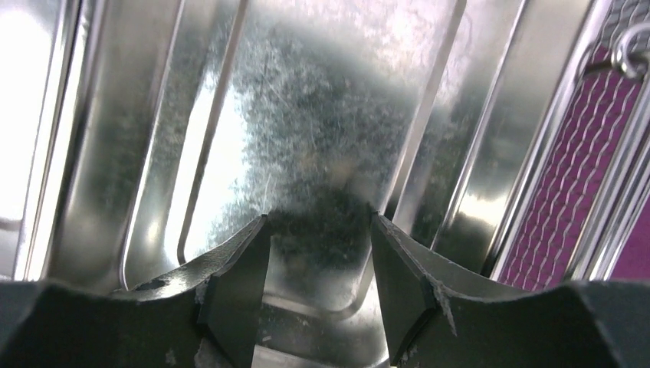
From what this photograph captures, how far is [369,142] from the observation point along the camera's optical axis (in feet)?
0.484

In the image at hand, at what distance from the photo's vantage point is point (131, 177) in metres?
0.146

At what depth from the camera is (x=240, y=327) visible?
0.320ft

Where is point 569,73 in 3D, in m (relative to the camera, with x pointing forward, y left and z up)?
(0.122, -0.091, 0.042)

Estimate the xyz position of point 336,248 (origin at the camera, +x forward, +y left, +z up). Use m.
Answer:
(0.157, -0.006, -0.030)

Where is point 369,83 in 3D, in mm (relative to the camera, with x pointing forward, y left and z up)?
(143, -20, 44)

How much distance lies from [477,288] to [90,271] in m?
0.151

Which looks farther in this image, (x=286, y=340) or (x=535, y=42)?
(x=286, y=340)

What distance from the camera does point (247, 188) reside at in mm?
151

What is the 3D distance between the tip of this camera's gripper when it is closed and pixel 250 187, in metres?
0.035

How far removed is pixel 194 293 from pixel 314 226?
0.297ft

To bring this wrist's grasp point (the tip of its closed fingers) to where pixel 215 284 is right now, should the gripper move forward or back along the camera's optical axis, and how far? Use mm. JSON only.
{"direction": "back", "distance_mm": 73}

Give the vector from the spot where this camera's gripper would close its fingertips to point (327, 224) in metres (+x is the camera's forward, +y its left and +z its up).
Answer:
(0.005, -0.004, -0.001)

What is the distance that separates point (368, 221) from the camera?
6.08 inches

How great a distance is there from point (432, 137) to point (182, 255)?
127 millimetres

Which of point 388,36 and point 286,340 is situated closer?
point 388,36

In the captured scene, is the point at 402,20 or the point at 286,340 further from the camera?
the point at 286,340

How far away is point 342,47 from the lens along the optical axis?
0.140m

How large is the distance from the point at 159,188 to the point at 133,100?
0.131 feet

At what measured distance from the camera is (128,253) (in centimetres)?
15.3

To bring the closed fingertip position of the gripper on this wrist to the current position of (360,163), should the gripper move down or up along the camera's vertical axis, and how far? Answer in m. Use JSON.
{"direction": "up", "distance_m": 0.026}

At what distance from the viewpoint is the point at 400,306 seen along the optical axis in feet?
0.320

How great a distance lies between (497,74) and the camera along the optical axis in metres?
0.141

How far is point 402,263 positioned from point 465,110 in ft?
0.276

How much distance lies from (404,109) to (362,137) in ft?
0.071
